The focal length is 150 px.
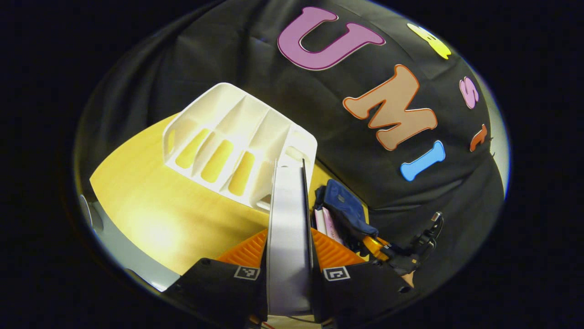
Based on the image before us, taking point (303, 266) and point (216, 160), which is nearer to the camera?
point (303, 266)

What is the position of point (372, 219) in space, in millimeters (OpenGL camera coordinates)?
(577, -426, -877)

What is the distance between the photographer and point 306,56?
0.322 meters

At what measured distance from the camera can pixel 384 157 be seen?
57.7 cm

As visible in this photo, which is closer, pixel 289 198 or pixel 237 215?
pixel 289 198

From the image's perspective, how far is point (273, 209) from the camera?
130 mm

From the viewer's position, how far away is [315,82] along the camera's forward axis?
0.397 m

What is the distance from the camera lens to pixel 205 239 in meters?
0.250

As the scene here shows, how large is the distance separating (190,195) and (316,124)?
495mm

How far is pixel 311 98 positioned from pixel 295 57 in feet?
0.575

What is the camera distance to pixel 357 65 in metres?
0.305

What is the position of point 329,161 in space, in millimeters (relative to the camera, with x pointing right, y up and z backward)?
(179, 31, -685)

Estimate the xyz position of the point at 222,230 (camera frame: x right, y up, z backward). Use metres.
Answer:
(-0.165, -0.173, -0.289)

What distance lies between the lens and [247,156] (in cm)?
45.9

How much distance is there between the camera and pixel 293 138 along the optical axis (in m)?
0.399

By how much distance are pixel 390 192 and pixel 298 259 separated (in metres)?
0.892

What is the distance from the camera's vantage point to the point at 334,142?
58.1 centimetres

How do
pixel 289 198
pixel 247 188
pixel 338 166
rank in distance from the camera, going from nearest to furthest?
pixel 289 198 < pixel 247 188 < pixel 338 166

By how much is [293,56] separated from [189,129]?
15.82 inches

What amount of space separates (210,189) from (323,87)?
0.478m

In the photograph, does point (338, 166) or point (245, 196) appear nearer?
point (245, 196)

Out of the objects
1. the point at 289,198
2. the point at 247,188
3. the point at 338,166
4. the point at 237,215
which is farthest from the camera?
the point at 338,166

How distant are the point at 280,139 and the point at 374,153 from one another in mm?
431
